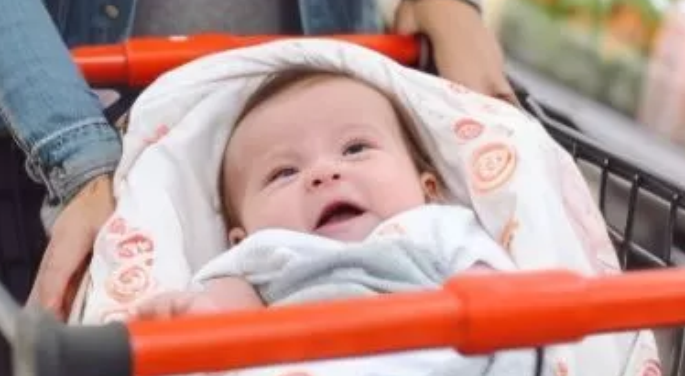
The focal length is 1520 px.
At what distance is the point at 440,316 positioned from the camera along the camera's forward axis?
819mm

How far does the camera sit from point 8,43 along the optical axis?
4.62 feet

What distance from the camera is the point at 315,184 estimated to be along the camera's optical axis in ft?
4.69

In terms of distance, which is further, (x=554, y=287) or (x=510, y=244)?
(x=510, y=244)

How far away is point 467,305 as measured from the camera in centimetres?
82

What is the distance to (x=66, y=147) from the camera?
138cm

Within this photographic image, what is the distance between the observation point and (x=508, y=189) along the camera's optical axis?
1.47 meters

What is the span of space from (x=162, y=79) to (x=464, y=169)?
313 mm

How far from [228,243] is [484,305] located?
0.78 m

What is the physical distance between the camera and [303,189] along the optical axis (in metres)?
1.42

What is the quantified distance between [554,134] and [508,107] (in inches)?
4.6

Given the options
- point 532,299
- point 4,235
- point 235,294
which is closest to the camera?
point 532,299

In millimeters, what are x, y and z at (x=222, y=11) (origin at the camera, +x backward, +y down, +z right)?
(-1786, -203, -139)

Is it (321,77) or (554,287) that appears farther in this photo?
(321,77)

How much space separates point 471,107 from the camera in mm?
1552

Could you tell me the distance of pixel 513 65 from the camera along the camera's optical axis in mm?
3685

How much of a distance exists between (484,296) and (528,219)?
623mm

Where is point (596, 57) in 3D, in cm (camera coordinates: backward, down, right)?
(-336, -28, 55)

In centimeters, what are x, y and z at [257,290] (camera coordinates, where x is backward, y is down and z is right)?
(-135, 9, -8)

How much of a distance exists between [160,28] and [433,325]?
39.9 inches

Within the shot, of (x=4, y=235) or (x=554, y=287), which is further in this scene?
(x=4, y=235)

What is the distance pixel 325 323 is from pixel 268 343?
0.03 m

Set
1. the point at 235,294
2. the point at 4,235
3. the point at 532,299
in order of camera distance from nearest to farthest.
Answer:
the point at 532,299 < the point at 235,294 < the point at 4,235
